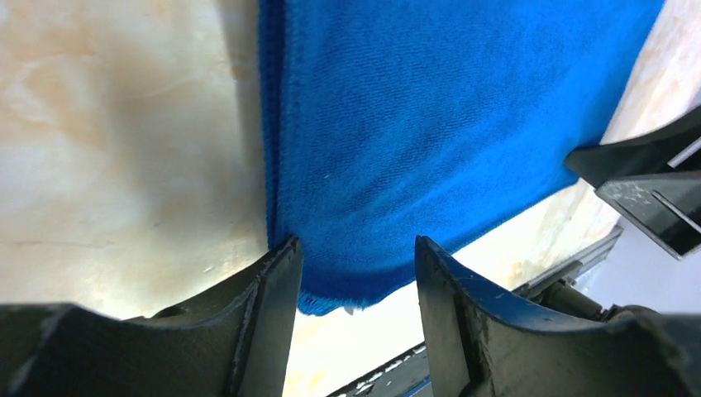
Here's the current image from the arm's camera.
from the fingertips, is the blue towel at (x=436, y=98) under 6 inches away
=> Yes
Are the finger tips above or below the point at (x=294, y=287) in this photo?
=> Above
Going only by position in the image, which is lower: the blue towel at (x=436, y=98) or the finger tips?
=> The finger tips
